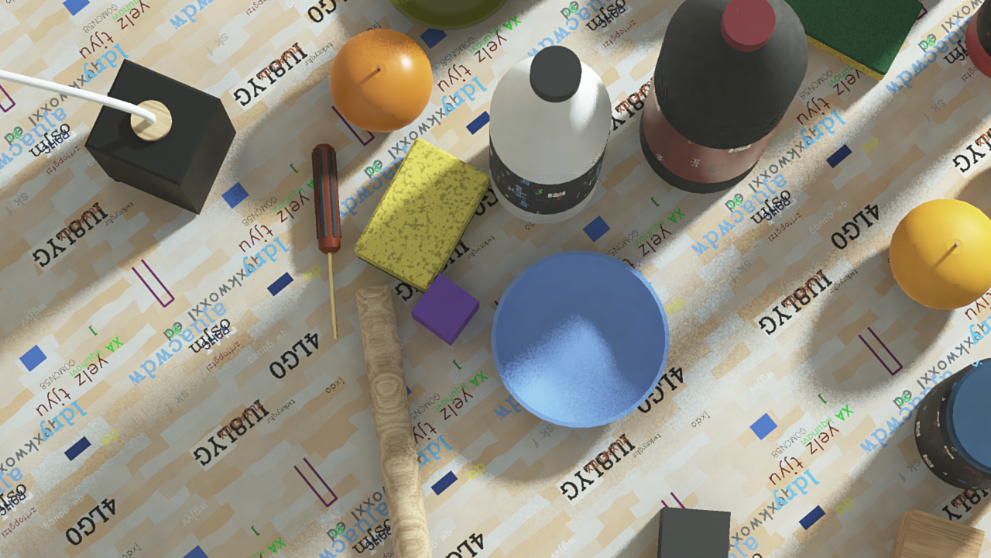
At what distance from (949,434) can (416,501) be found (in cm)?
35.6

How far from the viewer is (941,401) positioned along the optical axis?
1594 millimetres

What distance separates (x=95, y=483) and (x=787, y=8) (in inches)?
22.65

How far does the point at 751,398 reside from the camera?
1.693 meters

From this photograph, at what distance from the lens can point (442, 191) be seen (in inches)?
66.20

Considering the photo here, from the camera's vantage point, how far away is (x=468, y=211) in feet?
5.511

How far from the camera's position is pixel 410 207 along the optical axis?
1.680m

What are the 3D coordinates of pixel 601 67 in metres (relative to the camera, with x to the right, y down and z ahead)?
(0.074, -0.148, 1.726)

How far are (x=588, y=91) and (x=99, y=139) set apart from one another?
13.07 inches

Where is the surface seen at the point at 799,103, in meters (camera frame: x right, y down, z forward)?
(0.212, -0.122, 1.723)

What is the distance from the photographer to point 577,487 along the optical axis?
66.26 inches

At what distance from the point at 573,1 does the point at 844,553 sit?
1.399ft

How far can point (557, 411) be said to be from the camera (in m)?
1.674

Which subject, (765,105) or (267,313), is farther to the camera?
(267,313)

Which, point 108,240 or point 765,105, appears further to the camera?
point 108,240

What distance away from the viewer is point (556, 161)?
151.5 centimetres
